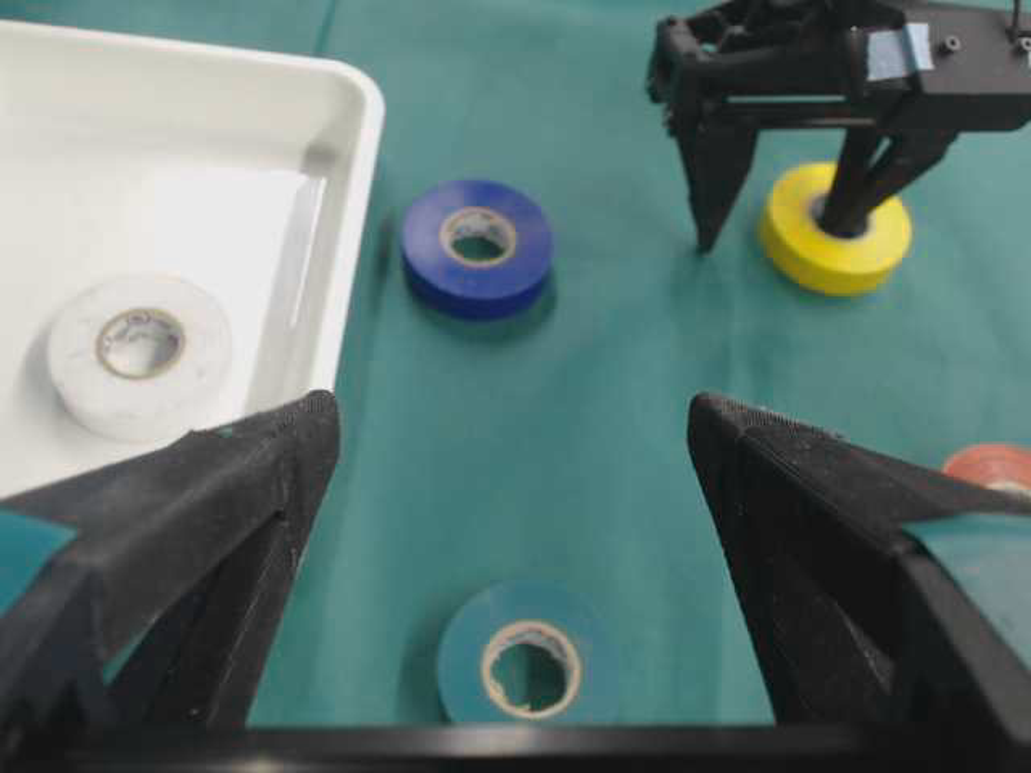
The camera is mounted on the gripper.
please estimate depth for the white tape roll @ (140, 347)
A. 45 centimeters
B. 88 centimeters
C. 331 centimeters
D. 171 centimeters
A
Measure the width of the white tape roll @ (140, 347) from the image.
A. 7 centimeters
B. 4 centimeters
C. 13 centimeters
A
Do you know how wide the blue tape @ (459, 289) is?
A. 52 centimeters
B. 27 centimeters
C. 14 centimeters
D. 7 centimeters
D
